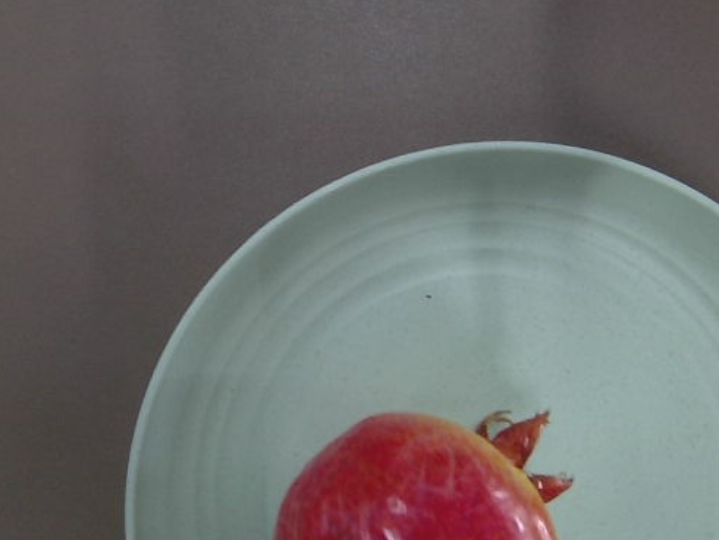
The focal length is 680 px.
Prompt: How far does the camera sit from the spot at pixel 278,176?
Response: around 23.3 cm

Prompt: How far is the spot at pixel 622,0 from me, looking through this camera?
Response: around 23.3 cm

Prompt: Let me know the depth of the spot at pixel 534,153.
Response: around 20.5 cm

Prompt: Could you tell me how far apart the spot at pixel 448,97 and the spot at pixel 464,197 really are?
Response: around 3.9 cm

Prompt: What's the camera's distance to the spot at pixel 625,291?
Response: around 22.7 cm

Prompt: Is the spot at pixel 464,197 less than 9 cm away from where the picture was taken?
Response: no

